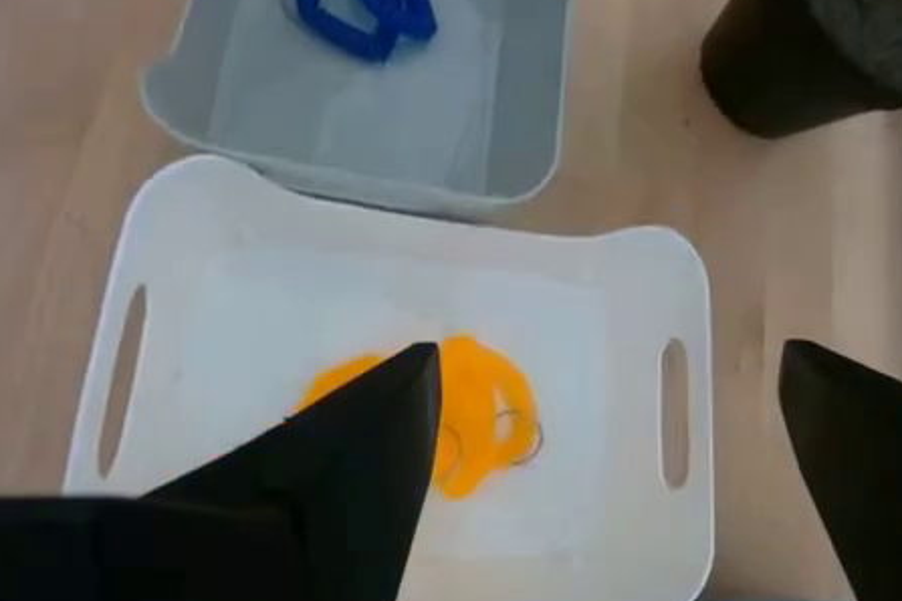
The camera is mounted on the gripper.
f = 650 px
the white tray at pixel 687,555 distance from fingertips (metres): 0.149
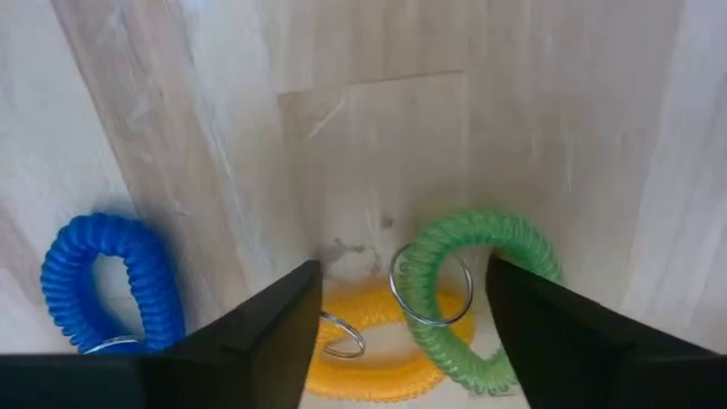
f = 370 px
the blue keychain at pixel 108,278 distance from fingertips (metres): 0.091
